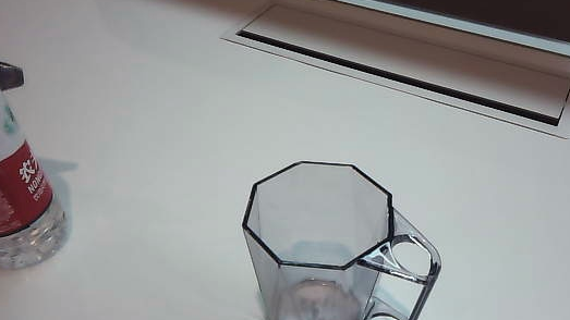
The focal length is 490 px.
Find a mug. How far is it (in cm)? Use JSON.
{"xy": [316, 249], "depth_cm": 32.3}
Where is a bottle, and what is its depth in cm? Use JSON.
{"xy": [0, 185], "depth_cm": 30.4}
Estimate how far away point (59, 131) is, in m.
0.464
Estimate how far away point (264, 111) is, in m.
0.490
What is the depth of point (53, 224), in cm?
35.8
